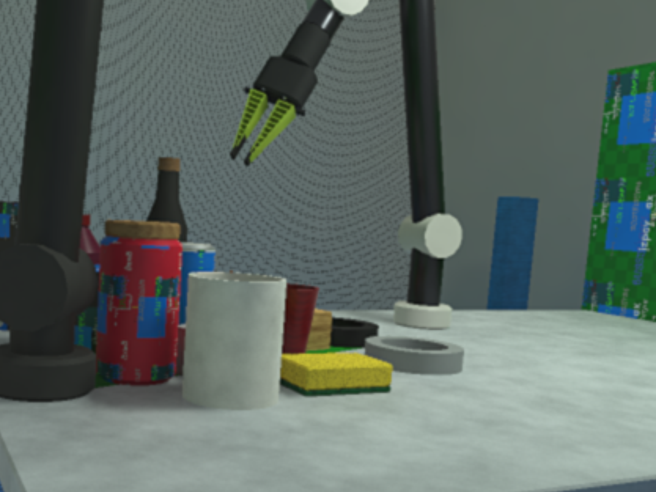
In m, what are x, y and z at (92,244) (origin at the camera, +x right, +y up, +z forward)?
(-0.287, 0.003, 0.886)

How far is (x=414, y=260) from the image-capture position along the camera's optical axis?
1.22m

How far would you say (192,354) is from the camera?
0.62m

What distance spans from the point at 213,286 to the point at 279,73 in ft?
1.85

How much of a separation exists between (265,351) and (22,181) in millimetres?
244

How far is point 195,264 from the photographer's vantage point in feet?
2.83

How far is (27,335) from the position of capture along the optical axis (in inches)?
22.97

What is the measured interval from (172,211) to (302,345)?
0.873ft

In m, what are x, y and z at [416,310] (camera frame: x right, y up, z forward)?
(0.135, -0.101, 1.190)

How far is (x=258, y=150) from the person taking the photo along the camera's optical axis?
1.07m

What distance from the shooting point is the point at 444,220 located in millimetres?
1194

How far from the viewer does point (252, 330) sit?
61.0 centimetres

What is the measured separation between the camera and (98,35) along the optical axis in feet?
1.97

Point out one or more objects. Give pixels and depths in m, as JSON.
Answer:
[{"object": "mug", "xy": [233, 340], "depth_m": 0.606}, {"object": "sponge", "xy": [334, 374], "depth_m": 0.691}]

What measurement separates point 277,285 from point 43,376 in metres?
0.21
